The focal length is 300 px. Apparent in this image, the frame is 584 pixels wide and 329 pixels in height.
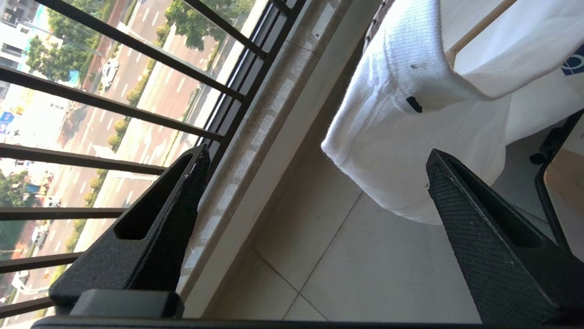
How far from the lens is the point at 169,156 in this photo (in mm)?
834

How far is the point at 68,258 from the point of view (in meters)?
0.787

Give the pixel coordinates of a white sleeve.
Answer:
(410, 151)
